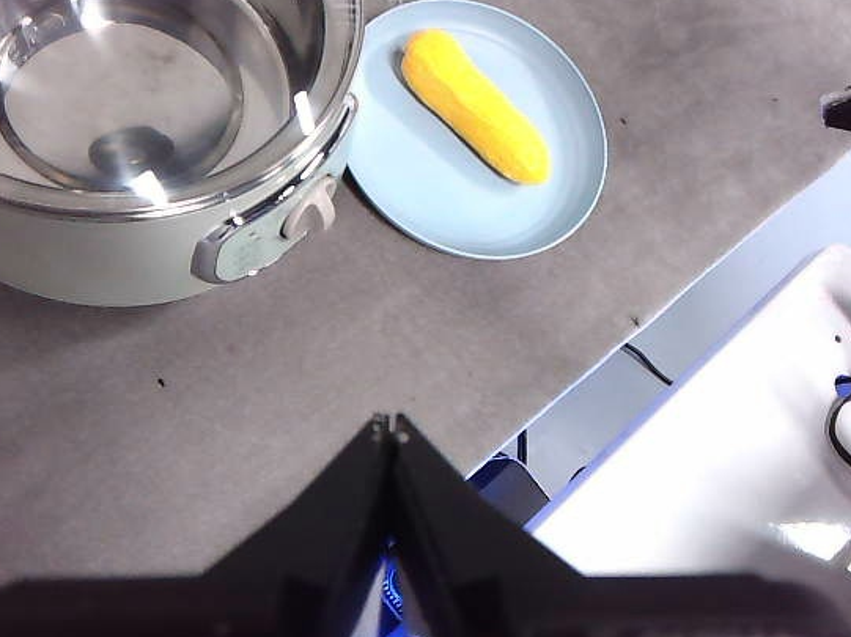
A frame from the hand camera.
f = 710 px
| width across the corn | 40 millimetres |
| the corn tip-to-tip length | 136 millimetres |
